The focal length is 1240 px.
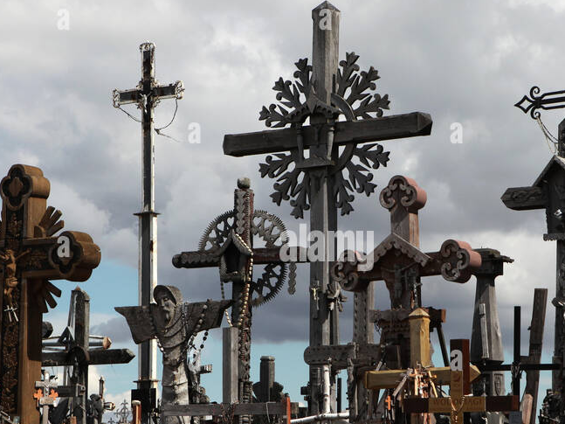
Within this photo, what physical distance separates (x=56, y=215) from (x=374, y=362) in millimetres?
4578

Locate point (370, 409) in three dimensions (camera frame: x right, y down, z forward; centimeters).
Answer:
(106, 238, 1484)

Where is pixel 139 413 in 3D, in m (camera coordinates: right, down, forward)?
(-1.79, 2.51, 15.44)

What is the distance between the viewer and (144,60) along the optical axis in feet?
85.6

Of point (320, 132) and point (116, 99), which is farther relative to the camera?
point (116, 99)

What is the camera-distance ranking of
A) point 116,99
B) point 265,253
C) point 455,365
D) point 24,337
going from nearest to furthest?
point 455,365
point 24,337
point 265,253
point 116,99

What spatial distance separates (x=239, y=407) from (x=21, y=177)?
13.6ft

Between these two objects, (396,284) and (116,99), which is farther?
(116,99)

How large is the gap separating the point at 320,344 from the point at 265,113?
4.12 m

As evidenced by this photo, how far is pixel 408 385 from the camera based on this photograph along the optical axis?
1378 cm

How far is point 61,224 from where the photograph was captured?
641 inches

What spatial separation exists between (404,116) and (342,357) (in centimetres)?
461

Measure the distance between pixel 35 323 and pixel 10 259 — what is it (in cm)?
90

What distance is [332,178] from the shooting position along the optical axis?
19757 millimetres

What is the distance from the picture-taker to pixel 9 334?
16014 millimetres

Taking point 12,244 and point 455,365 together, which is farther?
point 12,244

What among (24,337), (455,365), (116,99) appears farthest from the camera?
(116,99)

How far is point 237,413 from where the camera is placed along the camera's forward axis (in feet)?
52.1

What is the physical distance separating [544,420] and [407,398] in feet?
9.09

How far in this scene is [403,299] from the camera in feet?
49.4

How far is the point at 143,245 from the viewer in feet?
82.5

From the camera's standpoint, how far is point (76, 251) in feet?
51.4

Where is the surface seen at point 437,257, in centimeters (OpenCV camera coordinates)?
(188, 55, 1497)
